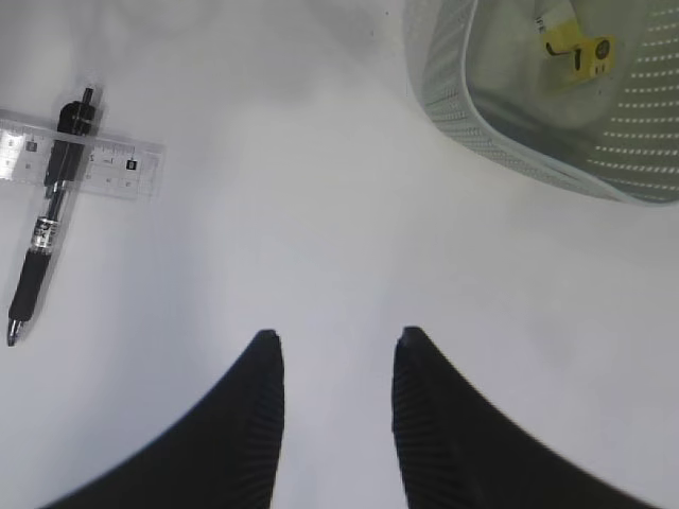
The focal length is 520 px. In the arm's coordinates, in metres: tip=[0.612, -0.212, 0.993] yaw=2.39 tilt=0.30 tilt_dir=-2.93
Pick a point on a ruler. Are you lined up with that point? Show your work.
Ruler: at (107, 164)
Where the gripper would land: (272, 217)
Gap right in the image ≈ -0.089 m
Gap up in the image ≈ 0.032 m
Image right, in the arm's axes = (cos(yaw), sin(yaw)) = (cos(2.39), sin(2.39)) = (-0.731, 0.683)
Image up, in the arm's axes = (-sin(yaw), cos(yaw)) = (-0.683, -0.731)
Move = gap right · image right + gap up · image up = -0.089 · (-0.731, 0.683) + 0.032 · (-0.683, -0.731) = (0.043, -0.084) m
New position = tip + move = (0.612, -0.212) + (0.043, -0.084) = (0.655, -0.296) m
Length of the move = √(0.043² + (-0.084)²) = 0.094 m
Lined up (within 0.02 m)? 0.094 ≥ 0.02, so no
